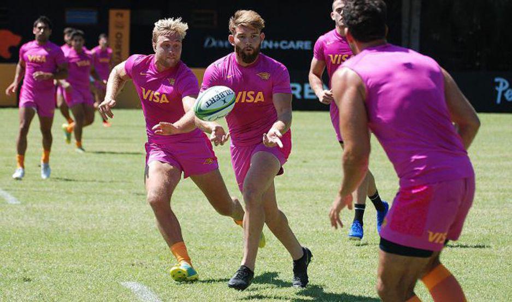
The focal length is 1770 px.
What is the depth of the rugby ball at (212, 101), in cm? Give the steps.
Endpoints: (194, 104), (235, 104)
Actual size ≈ 31.1 cm
Apparent size = 235 - 194 = 41 px
Depth = focal length * actual size / apparent size = 1770 * 31.1 / 41 = 1342.6 cm
